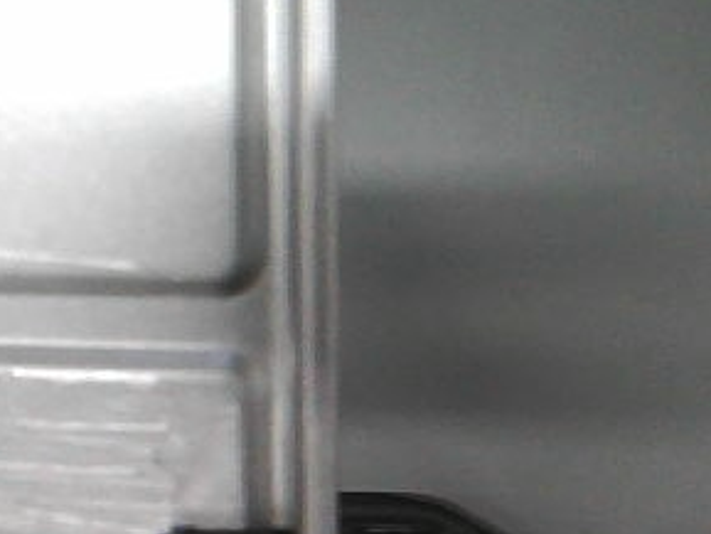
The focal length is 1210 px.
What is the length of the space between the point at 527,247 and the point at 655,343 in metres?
0.13

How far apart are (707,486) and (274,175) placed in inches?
37.09

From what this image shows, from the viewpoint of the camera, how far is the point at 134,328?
0.462 feet

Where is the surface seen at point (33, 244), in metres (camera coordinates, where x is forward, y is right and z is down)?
(0.141, -0.038, -0.003)

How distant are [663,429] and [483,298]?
0.589 feet

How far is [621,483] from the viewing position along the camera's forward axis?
1000 mm

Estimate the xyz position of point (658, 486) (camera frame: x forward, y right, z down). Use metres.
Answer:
(1.000, 0.245, 0.178)

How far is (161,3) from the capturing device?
4.99 inches

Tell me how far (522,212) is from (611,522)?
0.27 metres

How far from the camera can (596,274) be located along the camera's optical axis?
0.99 meters

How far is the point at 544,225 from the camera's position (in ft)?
3.24

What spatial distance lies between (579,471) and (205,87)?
913 mm

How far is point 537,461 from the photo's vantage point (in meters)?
1.00

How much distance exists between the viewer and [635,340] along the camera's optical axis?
99.1 centimetres

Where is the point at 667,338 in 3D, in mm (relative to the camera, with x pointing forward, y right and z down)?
(991, 251, 58)

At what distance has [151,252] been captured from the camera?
0.14 m

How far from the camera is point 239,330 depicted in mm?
136

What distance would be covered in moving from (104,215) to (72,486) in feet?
0.11
